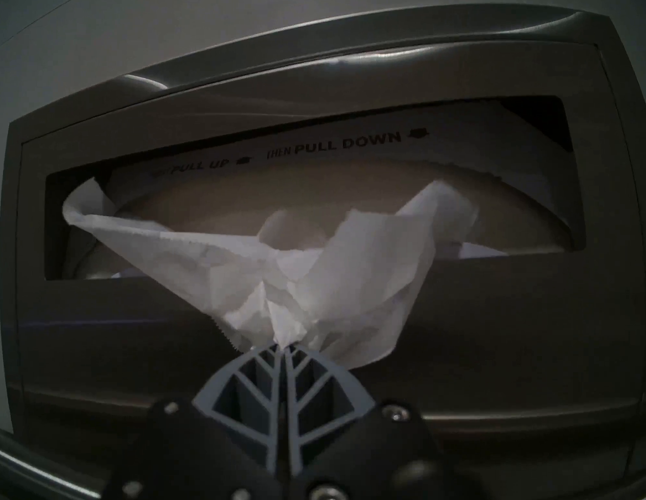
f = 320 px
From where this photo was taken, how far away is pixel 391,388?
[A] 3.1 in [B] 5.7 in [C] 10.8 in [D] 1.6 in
[B]

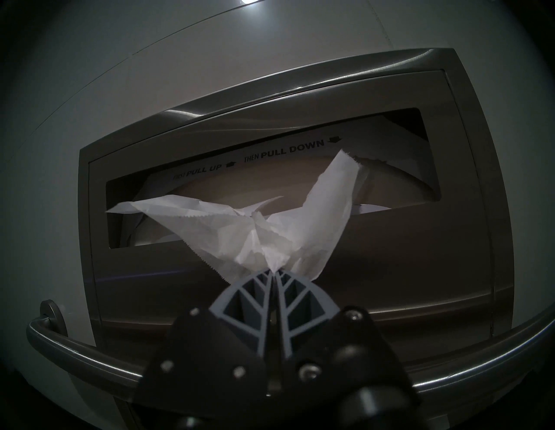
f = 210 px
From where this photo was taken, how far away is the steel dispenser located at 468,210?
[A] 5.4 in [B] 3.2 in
[A]

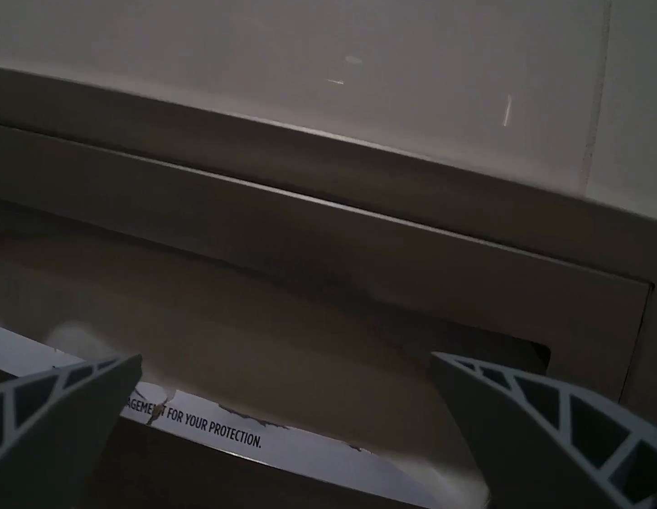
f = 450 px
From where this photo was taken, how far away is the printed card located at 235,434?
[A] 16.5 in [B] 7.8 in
[B]

